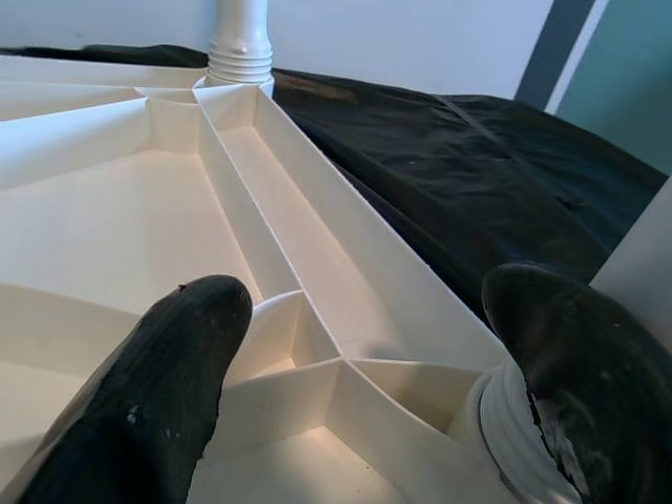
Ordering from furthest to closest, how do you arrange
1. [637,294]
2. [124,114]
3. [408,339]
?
[124,114]
[408,339]
[637,294]

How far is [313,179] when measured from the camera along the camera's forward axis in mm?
270

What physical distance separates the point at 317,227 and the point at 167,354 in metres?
0.185

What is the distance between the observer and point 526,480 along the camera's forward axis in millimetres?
89

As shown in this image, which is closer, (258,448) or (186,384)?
(186,384)

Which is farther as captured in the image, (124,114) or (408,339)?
(124,114)

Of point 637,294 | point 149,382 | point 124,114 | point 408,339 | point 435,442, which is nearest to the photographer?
point 149,382

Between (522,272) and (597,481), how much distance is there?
40 mm

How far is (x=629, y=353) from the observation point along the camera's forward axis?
0.065m

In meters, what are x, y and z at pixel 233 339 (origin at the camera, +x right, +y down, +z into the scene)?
(-0.023, 0.020, 0.092)

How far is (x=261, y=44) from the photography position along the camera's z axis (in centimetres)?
36.6

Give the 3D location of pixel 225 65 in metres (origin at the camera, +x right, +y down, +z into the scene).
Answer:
(-0.095, -0.154, 0.360)

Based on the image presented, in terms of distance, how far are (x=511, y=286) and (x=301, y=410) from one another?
0.078 metres

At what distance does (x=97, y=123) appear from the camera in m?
0.248

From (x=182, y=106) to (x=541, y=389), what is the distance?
0.914 feet

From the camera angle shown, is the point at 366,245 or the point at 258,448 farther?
the point at 366,245

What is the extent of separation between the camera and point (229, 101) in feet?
1.156

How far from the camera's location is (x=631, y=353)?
0.065m

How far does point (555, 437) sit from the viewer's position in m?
0.075

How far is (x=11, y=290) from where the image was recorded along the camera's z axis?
126mm

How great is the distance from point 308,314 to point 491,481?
0.252 ft

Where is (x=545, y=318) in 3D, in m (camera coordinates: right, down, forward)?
(0.039, 0.013, 0.078)

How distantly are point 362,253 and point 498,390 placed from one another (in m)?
0.123
